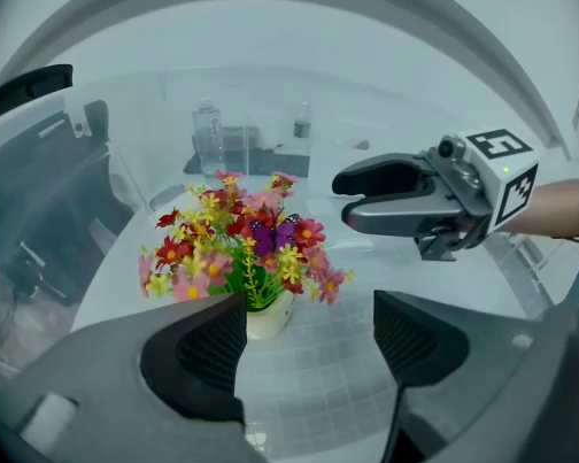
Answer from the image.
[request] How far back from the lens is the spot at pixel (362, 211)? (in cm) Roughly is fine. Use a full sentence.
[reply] The spot at pixel (362, 211) is at a depth of 12 centimeters.
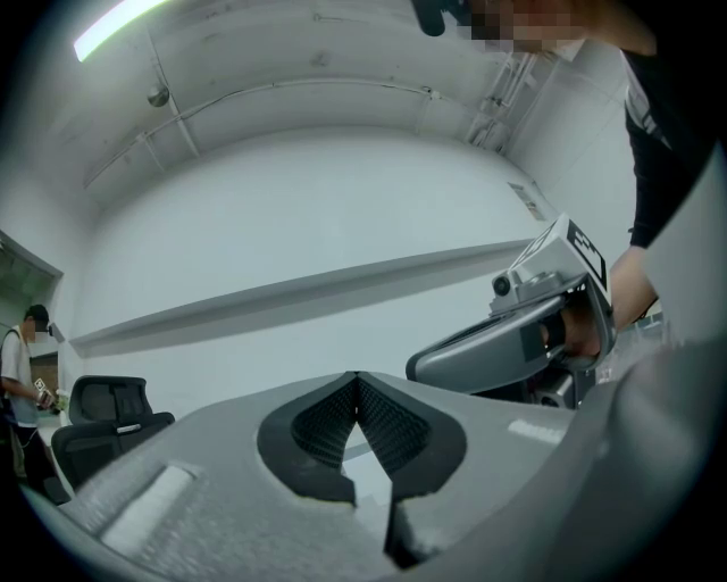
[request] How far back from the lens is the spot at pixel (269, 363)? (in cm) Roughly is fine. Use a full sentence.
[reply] The spot at pixel (269, 363) is at a depth of 73 centimeters.
